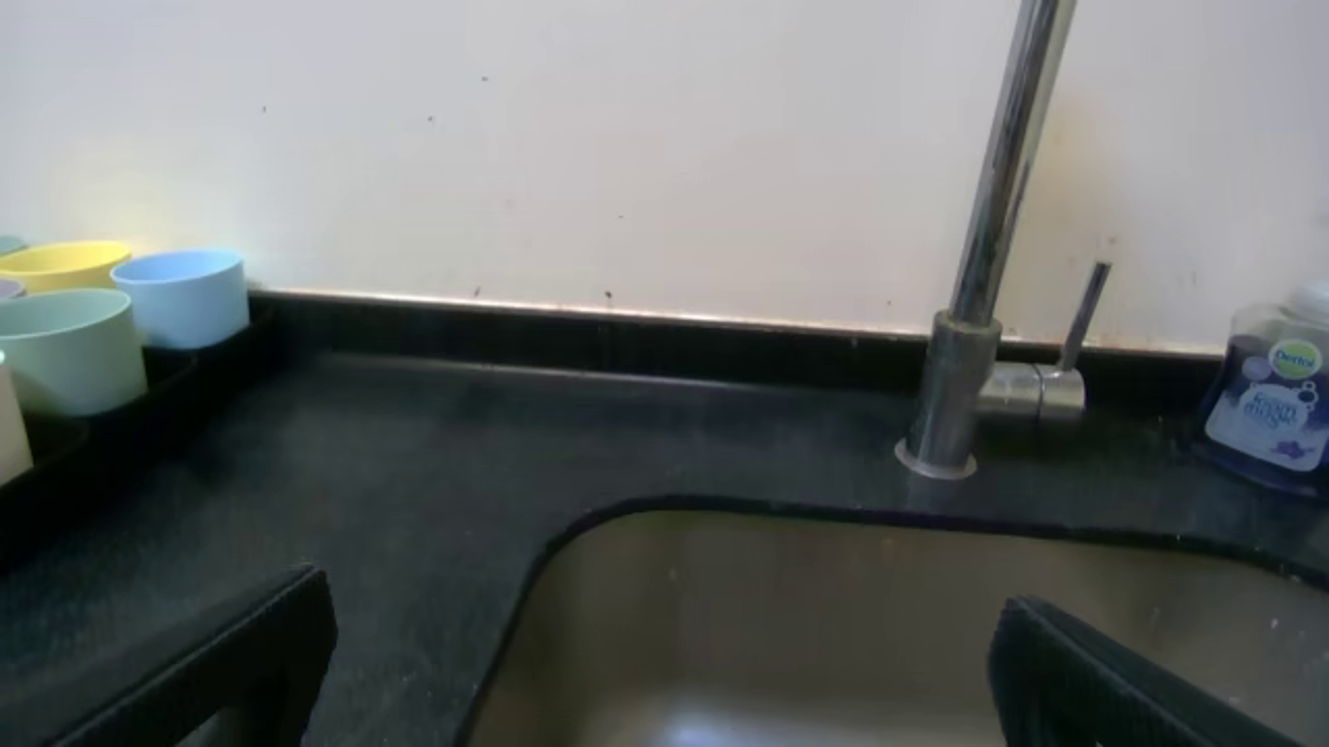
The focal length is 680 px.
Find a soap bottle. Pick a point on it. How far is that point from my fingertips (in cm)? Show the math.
Where the fingertips would meet: at (663, 588), depth ≈ 9.9 cm
Soap bottle: at (1269, 411), depth ≈ 40.5 cm
Forward = object depth − fingertip depth = 40.5 − 9.9 = 30.6 cm
Right of the fingertips ≈ 36.5 cm
Down from the fingertips ≈ -1.1 cm
Total distance = √(forward² + right² + down²) = √(30.6² + 36.5² + (-1.1)²) = 47.6 cm
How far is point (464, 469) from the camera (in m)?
0.398
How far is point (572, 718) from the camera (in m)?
0.361
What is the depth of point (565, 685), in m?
0.352
